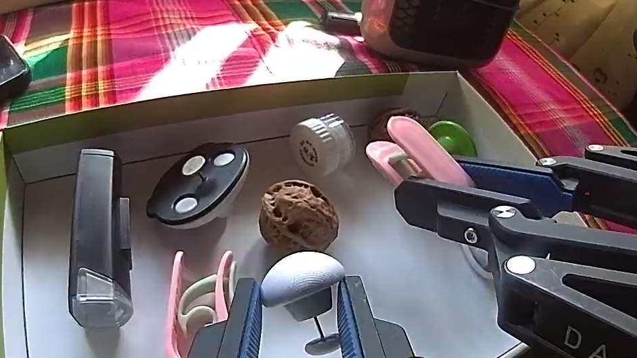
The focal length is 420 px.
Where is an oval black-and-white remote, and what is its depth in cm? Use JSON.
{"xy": [199, 184], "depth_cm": 16.1}
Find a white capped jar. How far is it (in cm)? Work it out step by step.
Position in the image: (322, 144)
Opposite edges: (294, 158), (350, 130)
Size in the image = √((350 − 294)² + (158 − 130)²) = 63 px
Actual size ≈ 2.9 cm
Depth = focal length × actual size ÷ size in the image = 420 × 2.9 ÷ 63 = 19.3 cm
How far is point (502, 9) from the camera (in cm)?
25.0
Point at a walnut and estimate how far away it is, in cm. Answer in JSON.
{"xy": [298, 215], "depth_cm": 15.3}
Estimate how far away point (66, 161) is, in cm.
16.6
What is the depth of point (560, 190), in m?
0.124
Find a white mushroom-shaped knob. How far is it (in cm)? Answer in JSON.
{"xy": [302, 275], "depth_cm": 11.6}
